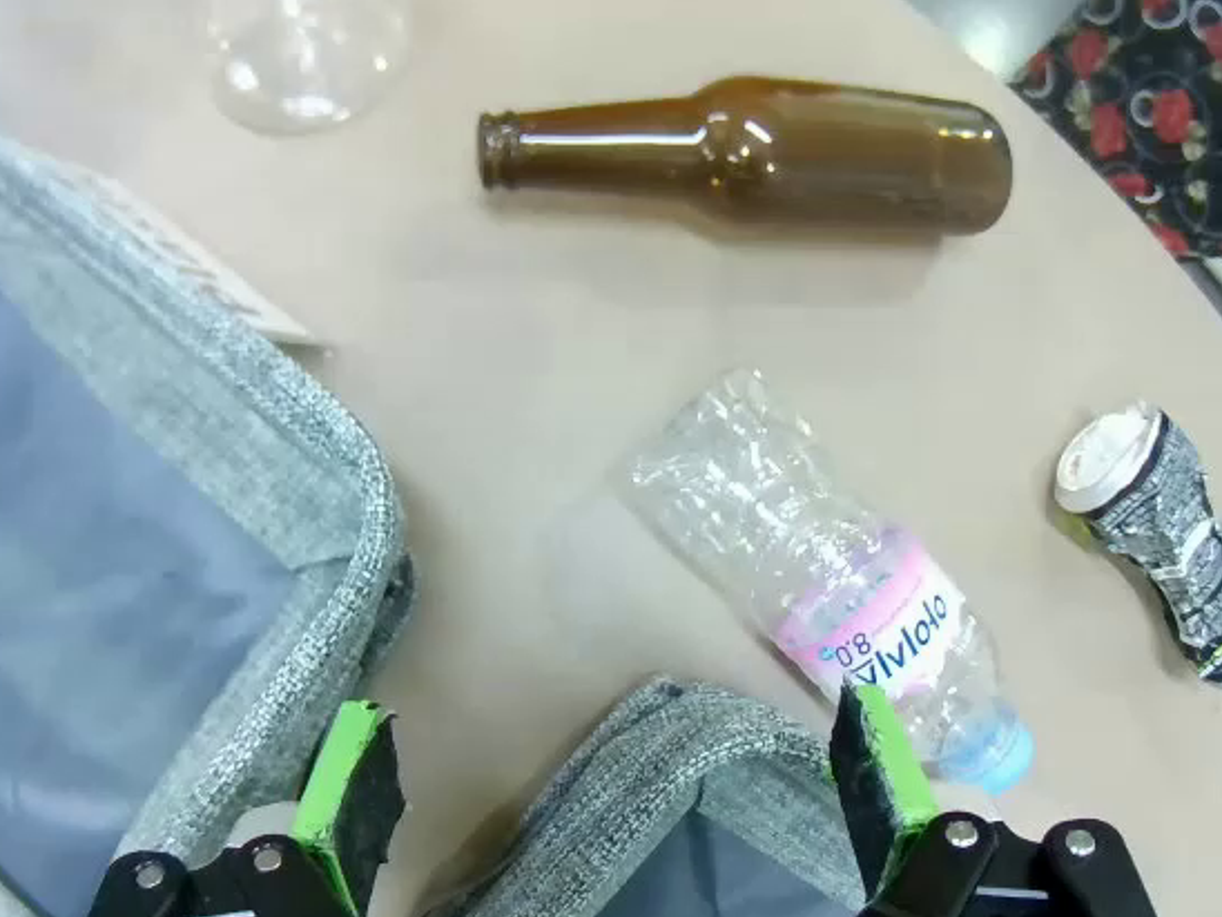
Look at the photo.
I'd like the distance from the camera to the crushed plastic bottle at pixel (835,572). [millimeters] 233
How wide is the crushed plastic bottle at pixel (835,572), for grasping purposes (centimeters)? 5.9
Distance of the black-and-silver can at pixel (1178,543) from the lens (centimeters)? 25.5
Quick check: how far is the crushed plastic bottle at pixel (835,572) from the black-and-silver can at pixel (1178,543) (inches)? 6.1
